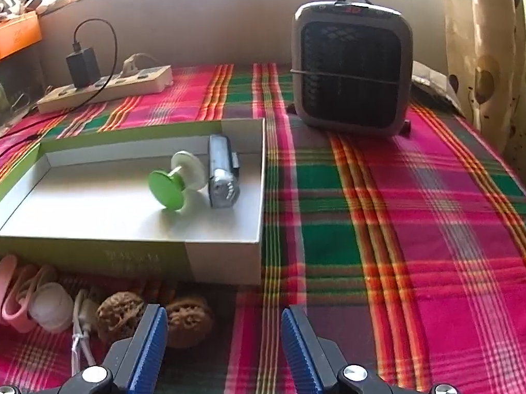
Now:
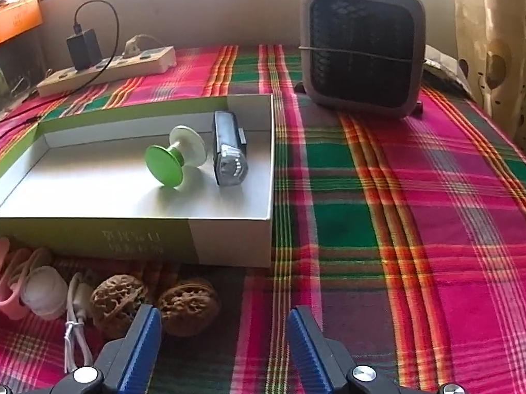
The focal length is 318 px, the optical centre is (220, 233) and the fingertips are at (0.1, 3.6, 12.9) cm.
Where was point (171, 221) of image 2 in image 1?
[168, 243]
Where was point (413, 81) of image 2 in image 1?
[400, 102]
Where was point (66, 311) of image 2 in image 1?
[72, 325]
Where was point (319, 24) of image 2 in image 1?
[309, 49]
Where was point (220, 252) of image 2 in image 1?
[214, 271]
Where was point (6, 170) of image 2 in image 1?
[10, 188]
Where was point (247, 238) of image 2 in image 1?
[238, 258]
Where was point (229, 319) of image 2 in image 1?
[222, 332]
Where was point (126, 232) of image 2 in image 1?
[128, 253]
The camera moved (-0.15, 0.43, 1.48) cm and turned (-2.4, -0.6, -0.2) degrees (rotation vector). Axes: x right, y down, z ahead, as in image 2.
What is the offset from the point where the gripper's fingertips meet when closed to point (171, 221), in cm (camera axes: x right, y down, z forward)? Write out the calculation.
Match in image 1: (168, 243)
Lens distortion: small
Corrected for the turn = (168, 243) rotated by (2.4, 0.6, 0.2) degrees = (171, 229)
Parallax in y = 229 - 221 = 8 px, too small to triangulate
Depth by eye: about 14.6 cm
Right of the camera = (x - centre x) * depth / focal length = (171 - 220) * 14.6 / 318 = -2.2 cm
Down from the camera = (y - centre y) * depth / focal length = (221 - 233) * 14.6 / 318 = -0.6 cm
From the fingertips = (right, down, depth) - fingertips = (-2.2, -0.6, 14.6) - (0.1, 3.6, 12.9) = (-2.3, -4.2, 1.7) cm
If I closed now, would that point be between the fingertips? no
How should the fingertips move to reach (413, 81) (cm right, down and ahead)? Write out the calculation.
Match in image 1: (400, 102)
Lens distortion: too large to triangulate
Depth by eye: about 21.8 cm
Right of the camera: about 17.0 cm
Down from the camera: about -13.4 cm
From the fingertips = (right, down, depth) - fingertips = (17.0, -13.4, 21.8) - (0.1, 3.6, 12.9) = (16.9, -17.0, 8.9) cm
If I closed now, would that point be between the fingertips? no
